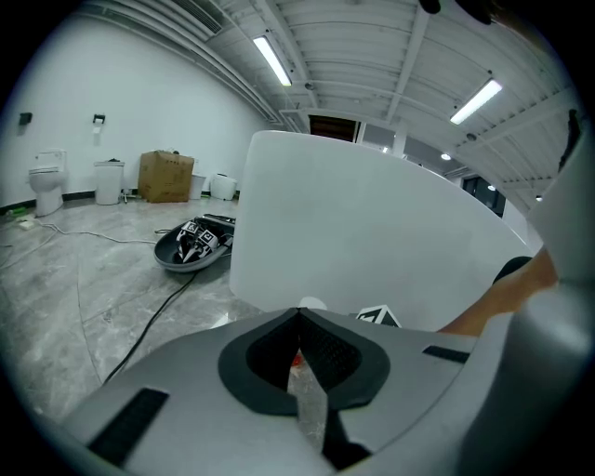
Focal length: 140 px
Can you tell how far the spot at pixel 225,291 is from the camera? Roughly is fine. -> 51 cm.
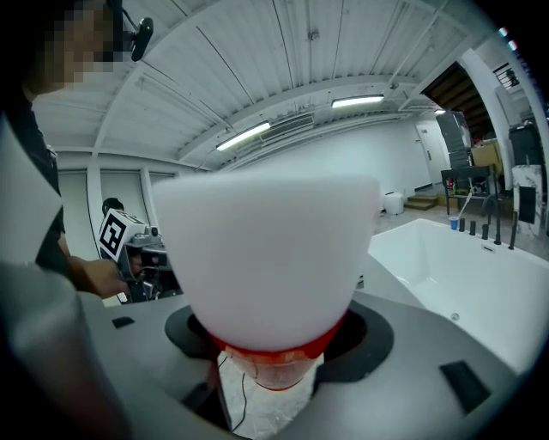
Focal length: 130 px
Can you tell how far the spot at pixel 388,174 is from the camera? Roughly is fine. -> 289 cm.
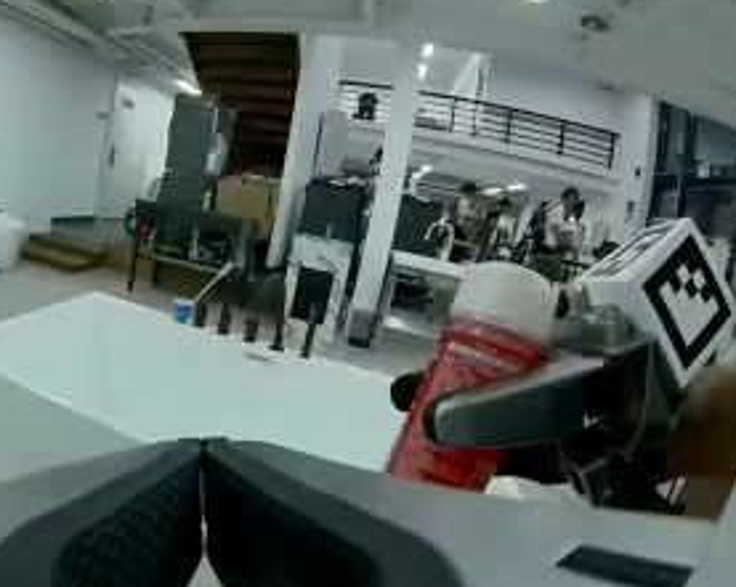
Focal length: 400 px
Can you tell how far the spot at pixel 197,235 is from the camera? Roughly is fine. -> 337 cm.
